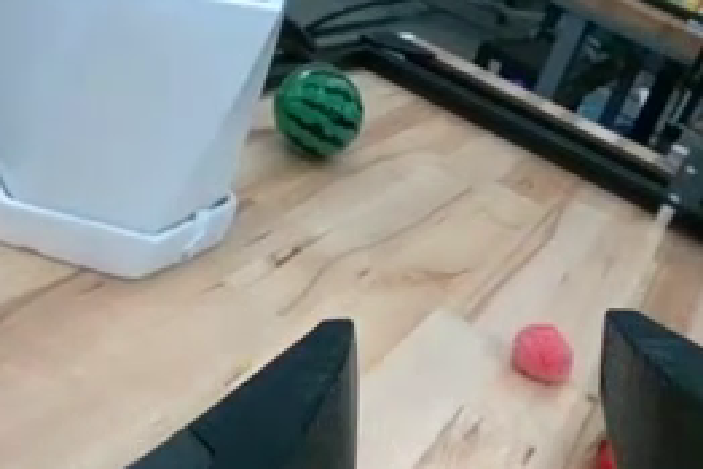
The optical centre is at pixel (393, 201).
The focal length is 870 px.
Where is the green striped ball located with respect to the camera? Answer as x, y, z in millimetres, with axes x right, y up, z backward. (-52, 67, -579)
